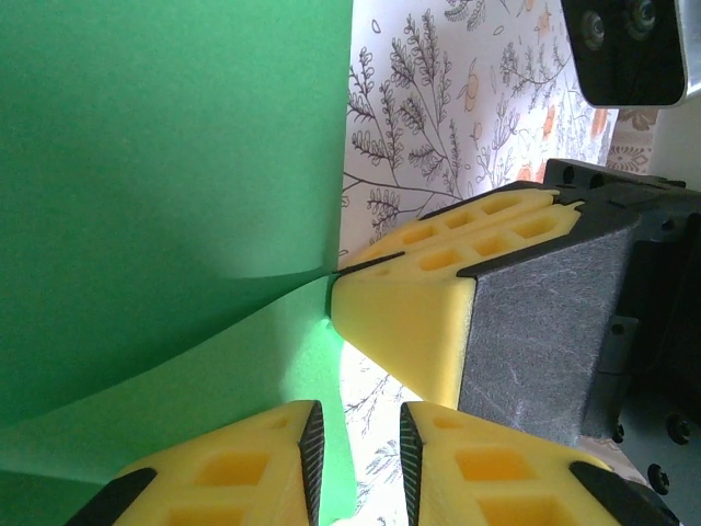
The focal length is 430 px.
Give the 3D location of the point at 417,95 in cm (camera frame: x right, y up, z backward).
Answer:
(2.0, 5.3, -13.5)

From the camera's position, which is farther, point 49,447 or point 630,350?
point 630,350

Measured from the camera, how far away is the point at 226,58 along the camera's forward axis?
0.077 m

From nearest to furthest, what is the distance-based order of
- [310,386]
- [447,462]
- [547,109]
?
[447,462], [310,386], [547,109]

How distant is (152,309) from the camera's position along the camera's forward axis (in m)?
0.078

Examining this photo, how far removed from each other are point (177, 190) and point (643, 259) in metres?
0.102

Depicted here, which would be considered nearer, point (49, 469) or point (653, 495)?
point (49, 469)

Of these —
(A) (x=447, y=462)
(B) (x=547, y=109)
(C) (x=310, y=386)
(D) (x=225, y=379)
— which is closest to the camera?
(A) (x=447, y=462)

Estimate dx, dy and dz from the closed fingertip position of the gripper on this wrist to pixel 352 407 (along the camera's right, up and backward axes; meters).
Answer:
(-0.003, -0.016, -0.055)

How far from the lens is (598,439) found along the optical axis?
11.5 cm

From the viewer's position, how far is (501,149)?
0.209 m

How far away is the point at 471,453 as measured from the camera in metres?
0.070

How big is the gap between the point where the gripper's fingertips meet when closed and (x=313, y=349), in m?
0.030

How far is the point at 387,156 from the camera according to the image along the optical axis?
0.423 ft

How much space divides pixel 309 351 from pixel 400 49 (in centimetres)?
8.9

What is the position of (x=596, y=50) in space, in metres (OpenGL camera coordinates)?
(0.064, 0.056, -0.112)

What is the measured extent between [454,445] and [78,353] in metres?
0.063

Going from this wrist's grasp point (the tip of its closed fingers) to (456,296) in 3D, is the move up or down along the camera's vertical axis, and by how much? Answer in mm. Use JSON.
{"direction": "up", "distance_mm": 28}

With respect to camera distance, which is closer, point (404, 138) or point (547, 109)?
point (404, 138)

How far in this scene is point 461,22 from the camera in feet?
0.480

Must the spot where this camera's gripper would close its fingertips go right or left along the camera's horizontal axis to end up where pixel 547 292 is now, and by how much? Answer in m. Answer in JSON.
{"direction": "right", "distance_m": 0.039}

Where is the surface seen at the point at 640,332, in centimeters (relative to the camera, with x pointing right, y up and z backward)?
(7.0, -1.7, -10.4)

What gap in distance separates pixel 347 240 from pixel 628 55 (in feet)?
0.276

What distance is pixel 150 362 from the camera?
8.1 cm

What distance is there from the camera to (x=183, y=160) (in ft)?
0.250

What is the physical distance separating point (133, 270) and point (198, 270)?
1.3cm

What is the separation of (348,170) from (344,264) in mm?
27
